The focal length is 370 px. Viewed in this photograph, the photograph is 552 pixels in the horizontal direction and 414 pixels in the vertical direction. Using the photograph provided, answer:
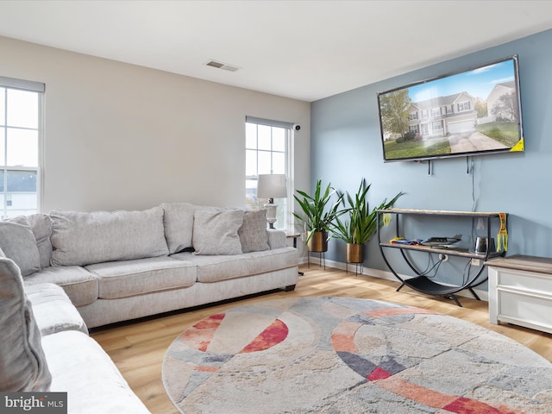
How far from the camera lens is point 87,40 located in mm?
3328

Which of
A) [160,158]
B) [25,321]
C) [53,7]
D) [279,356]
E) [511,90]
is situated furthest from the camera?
[160,158]

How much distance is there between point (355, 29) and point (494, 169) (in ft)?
6.20

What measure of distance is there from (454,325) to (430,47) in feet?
8.37

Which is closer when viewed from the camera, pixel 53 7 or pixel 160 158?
pixel 53 7

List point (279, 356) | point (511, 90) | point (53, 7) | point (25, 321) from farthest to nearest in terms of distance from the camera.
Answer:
point (511, 90) > point (53, 7) > point (279, 356) > point (25, 321)

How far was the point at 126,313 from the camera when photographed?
9.45 feet

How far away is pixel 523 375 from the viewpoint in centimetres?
207

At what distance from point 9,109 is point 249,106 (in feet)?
8.58

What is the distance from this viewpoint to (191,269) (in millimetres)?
3197

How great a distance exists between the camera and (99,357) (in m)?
1.34

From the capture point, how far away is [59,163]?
3504 millimetres

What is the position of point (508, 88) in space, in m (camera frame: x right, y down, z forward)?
(2.06, -1.05, 3.25)

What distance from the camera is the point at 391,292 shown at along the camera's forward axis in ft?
12.9

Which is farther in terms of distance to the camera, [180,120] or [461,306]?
[180,120]

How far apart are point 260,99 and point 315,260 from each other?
246 cm

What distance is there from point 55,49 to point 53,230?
178 centimetres

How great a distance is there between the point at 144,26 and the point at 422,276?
12.2 feet

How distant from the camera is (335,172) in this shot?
5160mm

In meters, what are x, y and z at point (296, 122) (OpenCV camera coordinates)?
(0.30, -1.25, 5.39)

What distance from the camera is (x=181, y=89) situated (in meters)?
4.26

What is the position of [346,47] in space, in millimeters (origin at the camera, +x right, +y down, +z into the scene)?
(667, -1517, 3471)

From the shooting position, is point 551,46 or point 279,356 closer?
point 279,356
